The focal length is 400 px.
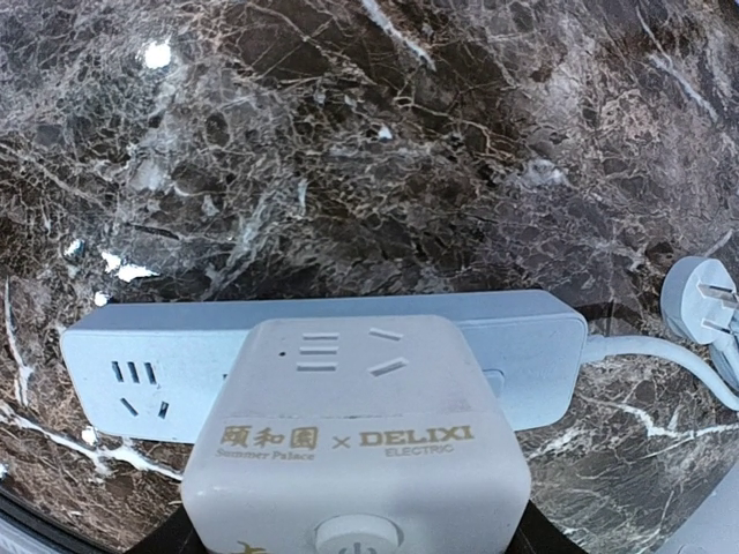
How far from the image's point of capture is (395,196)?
0.122 metres

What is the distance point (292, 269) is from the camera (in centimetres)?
12.8

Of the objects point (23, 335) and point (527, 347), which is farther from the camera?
point (23, 335)

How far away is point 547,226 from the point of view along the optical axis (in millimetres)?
126

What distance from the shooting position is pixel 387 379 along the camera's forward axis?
72 mm

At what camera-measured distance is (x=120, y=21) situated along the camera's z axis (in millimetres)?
97

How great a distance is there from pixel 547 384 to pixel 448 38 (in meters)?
0.114

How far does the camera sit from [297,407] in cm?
6.4

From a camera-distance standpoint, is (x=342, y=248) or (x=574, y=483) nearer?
(x=342, y=248)

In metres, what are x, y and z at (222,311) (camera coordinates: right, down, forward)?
(-0.043, 0.010, 0.120)

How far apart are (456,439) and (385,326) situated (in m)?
0.041

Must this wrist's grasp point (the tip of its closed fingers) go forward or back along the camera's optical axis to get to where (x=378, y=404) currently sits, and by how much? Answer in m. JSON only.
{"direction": "back", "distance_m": 0.028}

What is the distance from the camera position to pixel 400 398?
0.066 metres

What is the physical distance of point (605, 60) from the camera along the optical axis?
10.6cm

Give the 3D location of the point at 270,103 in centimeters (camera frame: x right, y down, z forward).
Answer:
(-2.7, -5.3, 11.1)

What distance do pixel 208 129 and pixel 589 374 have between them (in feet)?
0.575

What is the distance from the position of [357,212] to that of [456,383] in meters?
0.068

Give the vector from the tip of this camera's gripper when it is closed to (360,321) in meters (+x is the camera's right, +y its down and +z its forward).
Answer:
(0.000, -0.041, 0.004)

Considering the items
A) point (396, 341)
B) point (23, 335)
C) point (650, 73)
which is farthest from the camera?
point (23, 335)

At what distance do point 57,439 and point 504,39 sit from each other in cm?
26.4

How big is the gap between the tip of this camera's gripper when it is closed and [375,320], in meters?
0.042

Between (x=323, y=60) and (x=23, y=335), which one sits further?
(x=23, y=335)

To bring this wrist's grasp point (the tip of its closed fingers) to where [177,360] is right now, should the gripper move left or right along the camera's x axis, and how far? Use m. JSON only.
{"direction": "left", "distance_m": 0.054}

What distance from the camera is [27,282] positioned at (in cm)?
12.5

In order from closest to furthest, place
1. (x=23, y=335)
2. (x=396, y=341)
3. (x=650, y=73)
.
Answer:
(x=396, y=341) → (x=650, y=73) → (x=23, y=335)

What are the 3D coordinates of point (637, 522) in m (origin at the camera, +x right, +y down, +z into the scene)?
(0.202, 0.177, 0.199)

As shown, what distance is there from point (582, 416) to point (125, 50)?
0.236m
